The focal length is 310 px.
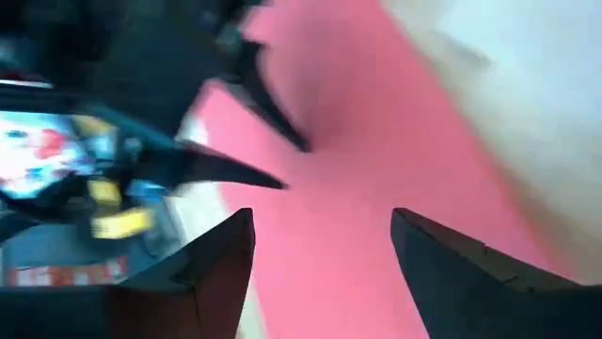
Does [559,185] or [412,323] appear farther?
[412,323]

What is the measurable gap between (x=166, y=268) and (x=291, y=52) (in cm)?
19.0

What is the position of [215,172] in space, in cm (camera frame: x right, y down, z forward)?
(-5.1, 0.0, 18.4)

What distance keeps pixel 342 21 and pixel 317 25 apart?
0.022 meters

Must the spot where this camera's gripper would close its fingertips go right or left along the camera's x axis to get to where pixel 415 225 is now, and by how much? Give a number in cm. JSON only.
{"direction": "right", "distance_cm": 2.3}

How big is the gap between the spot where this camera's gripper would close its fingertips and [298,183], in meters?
0.113

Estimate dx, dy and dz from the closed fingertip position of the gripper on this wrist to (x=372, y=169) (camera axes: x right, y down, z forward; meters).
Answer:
(0.030, -0.020, 0.061)

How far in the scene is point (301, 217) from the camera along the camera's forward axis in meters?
0.220

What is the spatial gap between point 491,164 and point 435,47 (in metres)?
0.058

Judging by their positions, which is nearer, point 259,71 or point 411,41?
point 411,41

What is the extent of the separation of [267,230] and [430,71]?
0.172m

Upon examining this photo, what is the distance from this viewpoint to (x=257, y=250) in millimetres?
269

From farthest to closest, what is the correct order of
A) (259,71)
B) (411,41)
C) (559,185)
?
(259,71) → (411,41) → (559,185)

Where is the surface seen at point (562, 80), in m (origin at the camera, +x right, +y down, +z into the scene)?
(0.092, -0.032, 0.106)

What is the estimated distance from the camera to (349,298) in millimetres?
187

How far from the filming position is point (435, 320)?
3.12 inches

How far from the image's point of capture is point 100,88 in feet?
0.356

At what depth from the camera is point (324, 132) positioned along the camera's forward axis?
0.649 feet

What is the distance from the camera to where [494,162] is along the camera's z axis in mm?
123

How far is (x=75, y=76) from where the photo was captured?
0.109 m

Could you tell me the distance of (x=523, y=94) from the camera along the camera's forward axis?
115 mm

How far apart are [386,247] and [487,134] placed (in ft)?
0.250

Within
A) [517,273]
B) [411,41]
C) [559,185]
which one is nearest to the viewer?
[517,273]

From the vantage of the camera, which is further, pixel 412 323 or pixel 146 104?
pixel 412 323

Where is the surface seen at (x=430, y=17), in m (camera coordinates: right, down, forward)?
(0.060, -0.071, 0.140)

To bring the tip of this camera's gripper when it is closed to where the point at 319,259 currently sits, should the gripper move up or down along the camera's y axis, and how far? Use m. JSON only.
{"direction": "down", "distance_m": 0.041}

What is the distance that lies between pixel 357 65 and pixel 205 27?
0.288 feet
